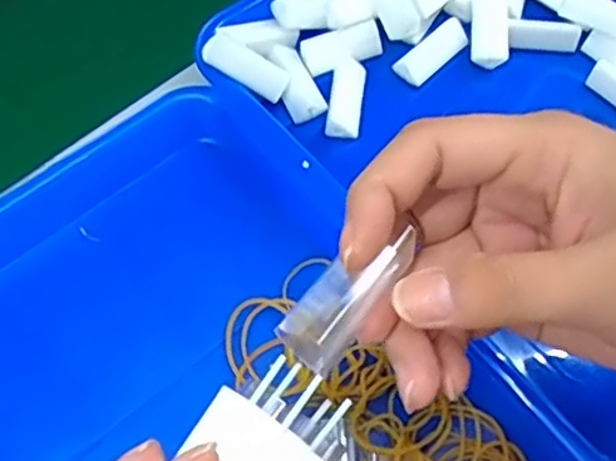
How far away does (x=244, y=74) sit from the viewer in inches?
15.43

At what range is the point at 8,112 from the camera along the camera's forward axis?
0.668 m

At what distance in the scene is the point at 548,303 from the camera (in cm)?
21.3

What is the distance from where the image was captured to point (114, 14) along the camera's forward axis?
0.670m

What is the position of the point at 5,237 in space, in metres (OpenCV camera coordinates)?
(-0.151, 0.003, 0.385)

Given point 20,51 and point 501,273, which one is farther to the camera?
point 20,51

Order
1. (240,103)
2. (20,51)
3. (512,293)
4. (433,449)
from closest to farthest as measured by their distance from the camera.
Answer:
(512,293)
(433,449)
(240,103)
(20,51)

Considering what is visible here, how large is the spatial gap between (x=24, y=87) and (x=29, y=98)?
0.010 m

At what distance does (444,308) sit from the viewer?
0.223 meters

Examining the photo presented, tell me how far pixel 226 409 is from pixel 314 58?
0.241 metres

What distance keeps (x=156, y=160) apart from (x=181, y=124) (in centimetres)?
2.3

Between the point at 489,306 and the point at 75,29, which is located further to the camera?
the point at 75,29

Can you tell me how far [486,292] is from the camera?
22.0cm

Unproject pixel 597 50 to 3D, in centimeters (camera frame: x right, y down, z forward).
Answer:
(17.0, -10.6, 41.2)

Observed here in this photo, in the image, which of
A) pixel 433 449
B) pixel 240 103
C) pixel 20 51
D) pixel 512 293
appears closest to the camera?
pixel 512 293

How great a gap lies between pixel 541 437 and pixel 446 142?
156 mm

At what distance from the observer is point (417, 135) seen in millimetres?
232

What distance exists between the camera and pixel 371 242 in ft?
0.725

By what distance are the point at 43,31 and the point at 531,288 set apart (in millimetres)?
569

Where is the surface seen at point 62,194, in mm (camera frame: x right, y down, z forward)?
(-126, -19, 392)

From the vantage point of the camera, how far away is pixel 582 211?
0.229 m

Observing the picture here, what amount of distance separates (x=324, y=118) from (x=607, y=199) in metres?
0.204

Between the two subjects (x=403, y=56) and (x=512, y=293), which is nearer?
(x=512, y=293)
